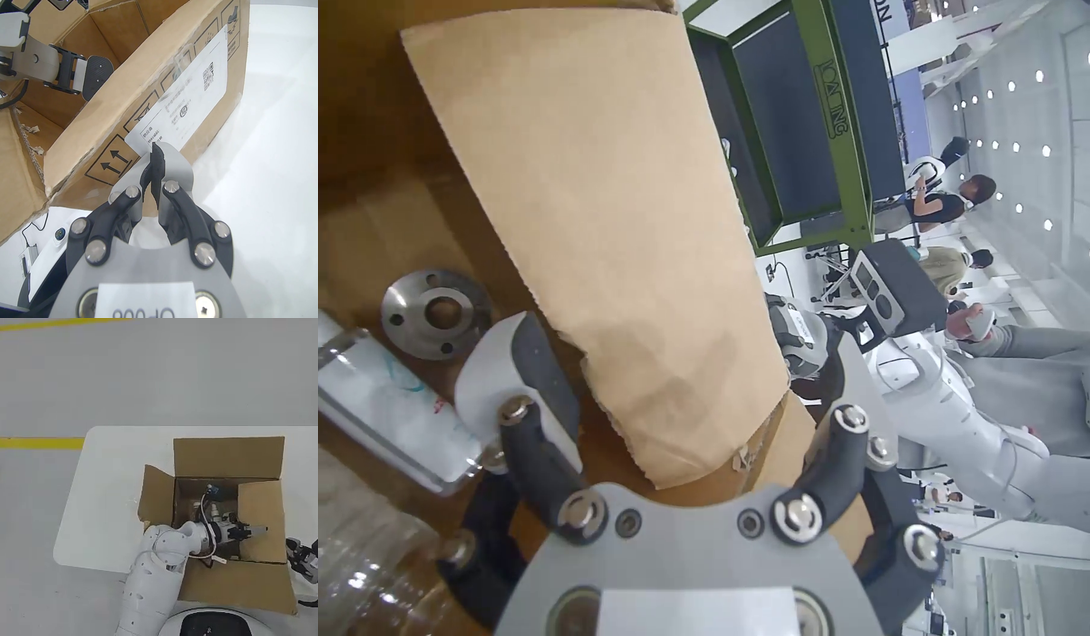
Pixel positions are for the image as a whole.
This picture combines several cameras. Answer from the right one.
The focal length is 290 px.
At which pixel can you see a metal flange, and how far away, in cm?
(435, 314), 17.2 cm

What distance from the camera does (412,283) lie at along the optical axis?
16.1 cm

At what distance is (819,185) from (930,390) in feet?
3.403

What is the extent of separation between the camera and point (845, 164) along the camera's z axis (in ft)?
2.313

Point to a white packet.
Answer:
(384, 403)

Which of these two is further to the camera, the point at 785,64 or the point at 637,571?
the point at 785,64

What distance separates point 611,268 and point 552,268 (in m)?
0.024

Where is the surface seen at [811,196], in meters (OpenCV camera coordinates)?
(0.480, -0.511, 1.160)

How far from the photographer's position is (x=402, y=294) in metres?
0.158

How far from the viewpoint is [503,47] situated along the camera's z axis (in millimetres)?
93

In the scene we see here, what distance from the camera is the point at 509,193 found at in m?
0.104

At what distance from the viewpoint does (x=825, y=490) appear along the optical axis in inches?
2.47

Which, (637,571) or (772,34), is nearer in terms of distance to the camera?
(637,571)

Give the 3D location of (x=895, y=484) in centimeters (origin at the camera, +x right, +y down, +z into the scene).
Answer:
(5.3, 4.3, 7.3)

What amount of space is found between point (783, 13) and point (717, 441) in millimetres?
1215

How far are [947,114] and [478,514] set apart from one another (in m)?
6.410

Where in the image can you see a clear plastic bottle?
(367,572)

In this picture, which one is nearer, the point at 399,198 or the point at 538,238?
the point at 538,238

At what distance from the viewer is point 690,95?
0.475 ft

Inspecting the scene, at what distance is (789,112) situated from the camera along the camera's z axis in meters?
1.070
